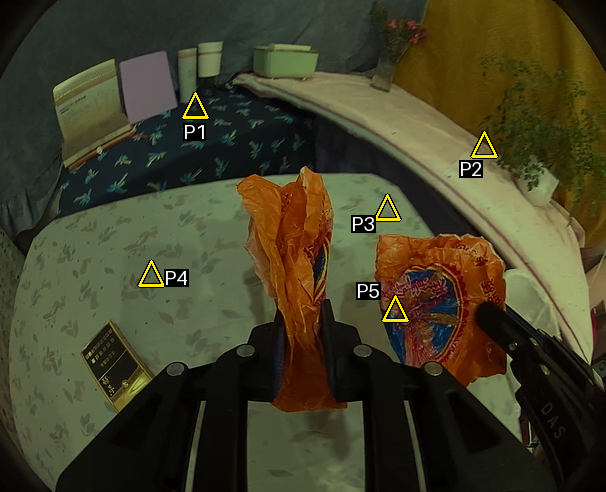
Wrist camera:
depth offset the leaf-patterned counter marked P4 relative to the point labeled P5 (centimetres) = 8
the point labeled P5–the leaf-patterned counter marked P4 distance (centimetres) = 23
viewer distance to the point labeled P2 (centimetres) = 71
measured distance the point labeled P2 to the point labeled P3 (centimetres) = 83
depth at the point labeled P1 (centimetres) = 57
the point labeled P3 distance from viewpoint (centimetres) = 34
